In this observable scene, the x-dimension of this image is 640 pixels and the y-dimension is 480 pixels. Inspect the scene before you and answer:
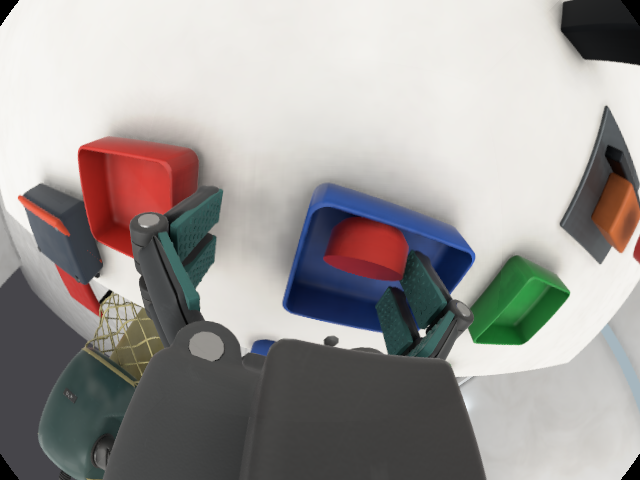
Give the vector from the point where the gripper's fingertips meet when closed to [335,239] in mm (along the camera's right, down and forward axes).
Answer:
(15, -10, -11)

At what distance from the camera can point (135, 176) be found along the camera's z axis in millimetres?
142

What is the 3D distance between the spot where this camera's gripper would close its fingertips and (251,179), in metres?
0.063

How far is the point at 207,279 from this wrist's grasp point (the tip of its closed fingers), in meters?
0.120

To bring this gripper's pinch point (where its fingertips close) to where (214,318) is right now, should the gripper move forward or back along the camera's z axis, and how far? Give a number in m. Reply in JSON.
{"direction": "forward", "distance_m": 0.095}

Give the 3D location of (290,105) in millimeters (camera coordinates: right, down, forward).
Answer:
(-17, -78, 118)

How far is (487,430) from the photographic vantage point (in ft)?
3.873

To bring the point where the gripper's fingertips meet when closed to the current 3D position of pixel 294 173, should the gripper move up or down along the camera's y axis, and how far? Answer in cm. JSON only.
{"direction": "up", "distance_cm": 5.1}

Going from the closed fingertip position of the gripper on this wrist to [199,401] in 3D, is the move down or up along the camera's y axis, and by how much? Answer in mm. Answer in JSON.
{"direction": "down", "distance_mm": 20}

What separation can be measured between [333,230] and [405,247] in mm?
42

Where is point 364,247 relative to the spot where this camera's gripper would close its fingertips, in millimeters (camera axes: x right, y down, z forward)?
(28, -6, -23)

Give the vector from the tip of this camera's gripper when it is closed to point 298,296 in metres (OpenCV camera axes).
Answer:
(-0.010, 0.033, 0.037)

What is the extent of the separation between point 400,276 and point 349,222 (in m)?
0.041

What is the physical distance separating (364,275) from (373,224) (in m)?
0.045

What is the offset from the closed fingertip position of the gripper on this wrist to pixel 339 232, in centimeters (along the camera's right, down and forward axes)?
(1.7, -1.4, -1.1)

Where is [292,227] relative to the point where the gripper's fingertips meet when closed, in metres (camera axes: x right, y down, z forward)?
(-0.013, -0.018, 0.026)

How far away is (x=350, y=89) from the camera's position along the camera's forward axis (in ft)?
0.364

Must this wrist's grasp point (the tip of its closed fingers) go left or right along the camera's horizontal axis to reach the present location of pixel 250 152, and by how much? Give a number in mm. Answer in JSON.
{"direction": "left", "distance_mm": 37}

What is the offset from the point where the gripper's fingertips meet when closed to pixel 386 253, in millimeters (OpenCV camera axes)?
(39, -3, -23)

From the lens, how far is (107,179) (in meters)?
0.141
